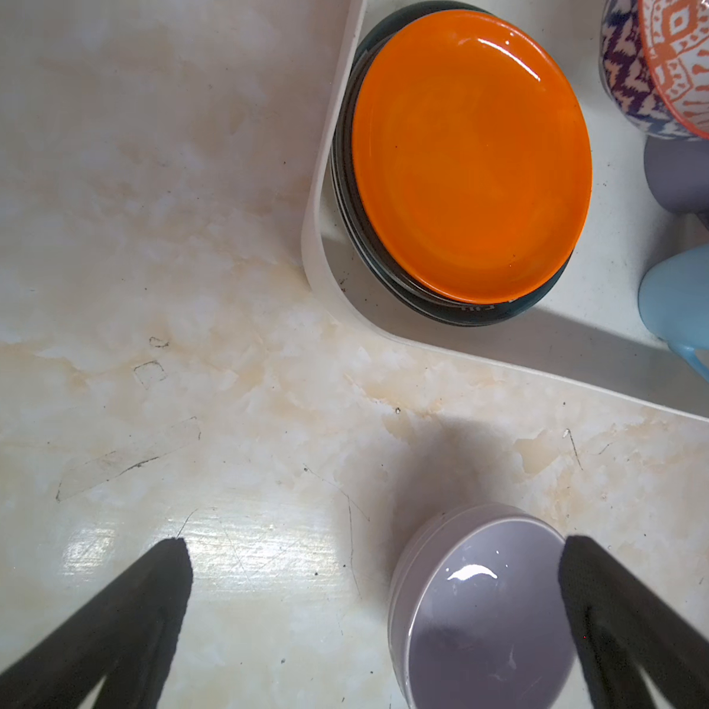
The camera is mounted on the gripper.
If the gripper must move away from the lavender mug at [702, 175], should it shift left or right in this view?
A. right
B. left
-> B
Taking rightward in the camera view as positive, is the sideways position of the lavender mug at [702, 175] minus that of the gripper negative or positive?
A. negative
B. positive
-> B
